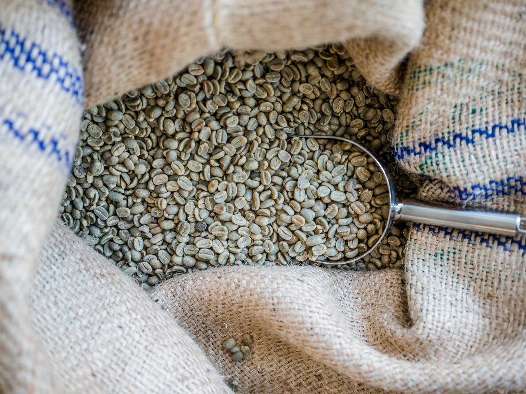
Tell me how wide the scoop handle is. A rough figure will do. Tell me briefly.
Around 12 mm, I'd say.

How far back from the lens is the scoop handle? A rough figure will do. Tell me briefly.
Close to 374 mm.

